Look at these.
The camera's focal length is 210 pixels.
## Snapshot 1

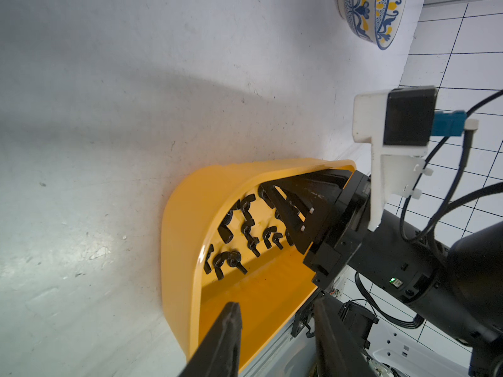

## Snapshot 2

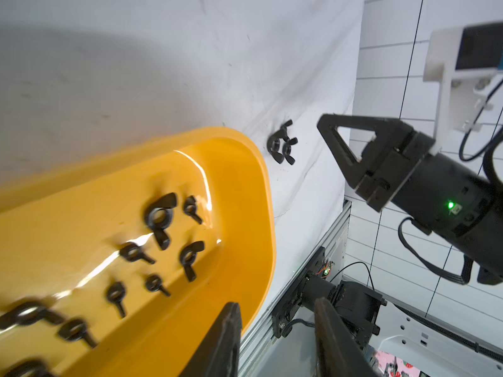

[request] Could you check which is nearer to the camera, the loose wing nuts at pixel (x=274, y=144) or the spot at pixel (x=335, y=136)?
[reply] the spot at pixel (x=335, y=136)
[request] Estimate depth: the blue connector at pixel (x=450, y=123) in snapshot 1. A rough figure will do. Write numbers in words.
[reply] eleven centimetres
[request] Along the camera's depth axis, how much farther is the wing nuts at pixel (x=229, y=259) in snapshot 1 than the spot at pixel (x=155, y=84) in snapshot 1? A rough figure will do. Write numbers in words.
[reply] nine centimetres
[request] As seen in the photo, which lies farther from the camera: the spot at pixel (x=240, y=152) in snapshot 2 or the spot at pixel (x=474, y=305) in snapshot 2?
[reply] the spot at pixel (x=474, y=305) in snapshot 2
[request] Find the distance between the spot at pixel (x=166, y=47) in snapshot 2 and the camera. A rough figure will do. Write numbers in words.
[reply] fifteen centimetres
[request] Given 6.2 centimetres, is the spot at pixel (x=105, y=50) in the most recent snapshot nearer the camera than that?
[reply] nope
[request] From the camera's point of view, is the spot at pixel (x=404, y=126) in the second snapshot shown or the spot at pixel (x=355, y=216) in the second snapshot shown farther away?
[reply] the spot at pixel (x=355, y=216) in the second snapshot shown
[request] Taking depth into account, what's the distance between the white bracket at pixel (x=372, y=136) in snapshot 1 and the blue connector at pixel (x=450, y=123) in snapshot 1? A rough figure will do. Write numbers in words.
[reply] four centimetres
